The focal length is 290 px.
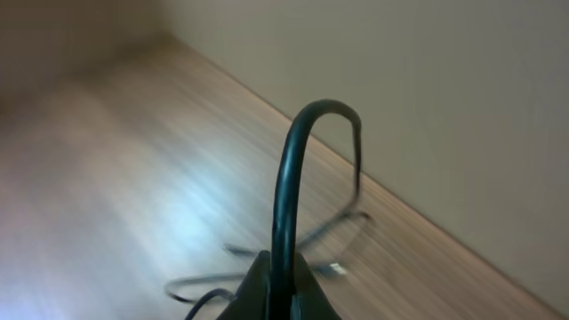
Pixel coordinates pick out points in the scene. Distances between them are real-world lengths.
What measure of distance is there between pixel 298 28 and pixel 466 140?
0.987ft

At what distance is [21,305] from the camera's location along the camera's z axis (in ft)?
1.42

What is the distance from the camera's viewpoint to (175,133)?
0.63m

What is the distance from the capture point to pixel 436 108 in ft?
1.22

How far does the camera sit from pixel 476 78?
12.39 inches

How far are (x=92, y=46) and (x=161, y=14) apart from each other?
206 mm

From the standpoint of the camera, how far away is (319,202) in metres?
0.53

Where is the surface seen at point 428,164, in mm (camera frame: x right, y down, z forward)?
(225, 8, 438)

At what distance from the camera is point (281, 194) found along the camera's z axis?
8.3 centimetres

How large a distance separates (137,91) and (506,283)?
837mm

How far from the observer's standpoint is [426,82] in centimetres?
36.1

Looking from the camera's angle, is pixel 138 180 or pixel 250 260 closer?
pixel 250 260

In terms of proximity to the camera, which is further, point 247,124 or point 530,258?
point 247,124

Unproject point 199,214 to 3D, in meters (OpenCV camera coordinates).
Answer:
(-0.147, 0.099, 0.517)

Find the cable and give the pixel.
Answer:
(286, 169)

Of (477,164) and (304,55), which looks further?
(304,55)

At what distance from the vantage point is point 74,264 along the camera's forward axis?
46.7 cm

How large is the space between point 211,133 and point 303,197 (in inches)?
9.80
